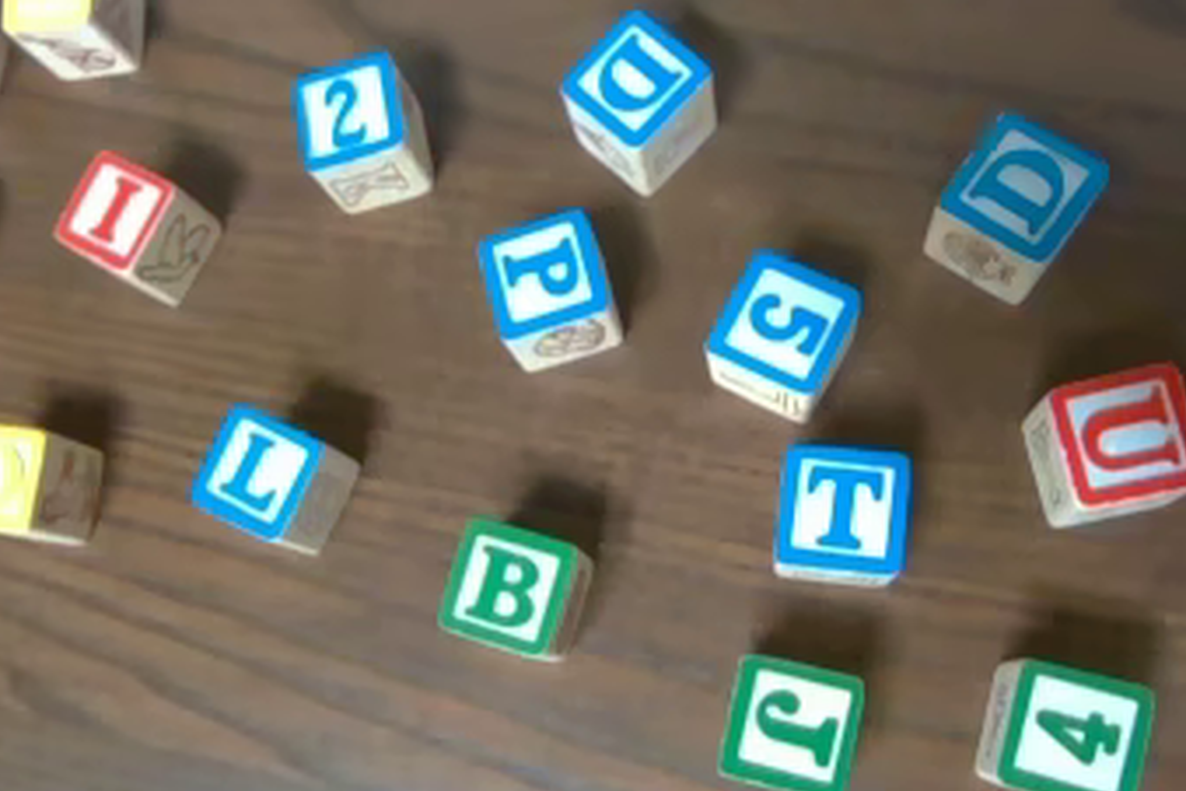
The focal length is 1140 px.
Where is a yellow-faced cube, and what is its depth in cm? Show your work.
Position in the image: (26, 474)
Endpoints: (15, 532), (32, 432)
Span in the image = sqrt((32 - 15)^2 + (532 - 432)^2) = 101 px
Real span ≈ 2.9 cm
Depth = focal length * real span / span in the image = 1140 * 2.9 / 101 = 32.7 cm
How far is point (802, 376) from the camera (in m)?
0.281
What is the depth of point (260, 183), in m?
0.353
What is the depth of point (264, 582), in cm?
33.6
